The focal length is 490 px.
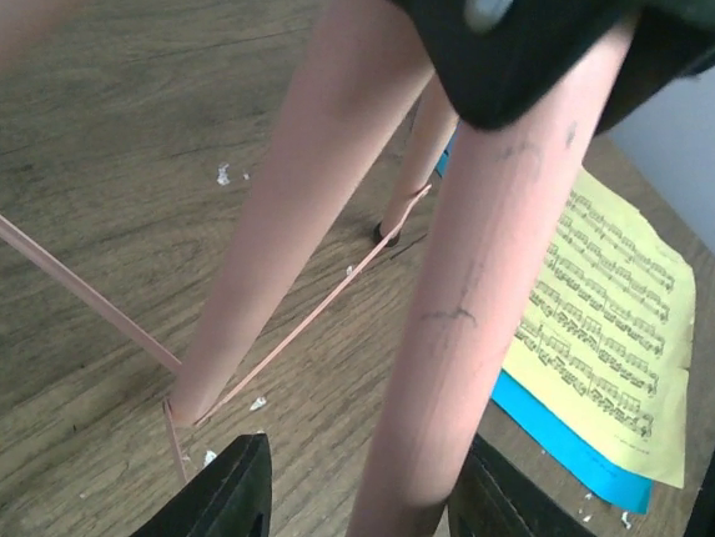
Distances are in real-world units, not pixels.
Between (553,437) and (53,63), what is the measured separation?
441mm

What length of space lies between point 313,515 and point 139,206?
0.699 ft

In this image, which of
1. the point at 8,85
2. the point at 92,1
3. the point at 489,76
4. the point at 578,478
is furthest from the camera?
the point at 92,1

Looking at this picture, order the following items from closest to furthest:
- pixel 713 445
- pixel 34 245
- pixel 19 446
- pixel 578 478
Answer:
pixel 19 446 → pixel 34 245 → pixel 578 478 → pixel 713 445

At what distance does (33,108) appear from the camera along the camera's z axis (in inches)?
12.29

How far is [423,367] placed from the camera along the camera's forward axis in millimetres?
61

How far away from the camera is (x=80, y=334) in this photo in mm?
257

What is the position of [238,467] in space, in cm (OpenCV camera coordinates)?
(-1.9, 3.1, 7.5)

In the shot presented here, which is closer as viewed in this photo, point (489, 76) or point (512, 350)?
point (489, 76)

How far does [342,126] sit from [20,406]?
0.783 ft

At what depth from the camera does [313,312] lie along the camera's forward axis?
31.8 cm

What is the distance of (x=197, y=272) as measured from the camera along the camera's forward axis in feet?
0.993

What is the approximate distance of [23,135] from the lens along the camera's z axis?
0.300 m

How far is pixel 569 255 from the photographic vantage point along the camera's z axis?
465mm

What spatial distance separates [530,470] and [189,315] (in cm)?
24.9

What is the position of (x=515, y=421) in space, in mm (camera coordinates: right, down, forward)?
(113, 109, 345)

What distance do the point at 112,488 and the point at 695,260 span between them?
24.65 inches

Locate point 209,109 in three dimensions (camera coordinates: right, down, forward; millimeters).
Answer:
(-113, -121, 373)

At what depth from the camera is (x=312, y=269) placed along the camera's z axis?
1.115 feet

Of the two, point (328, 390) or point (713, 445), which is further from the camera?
point (713, 445)

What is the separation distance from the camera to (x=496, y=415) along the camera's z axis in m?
0.342
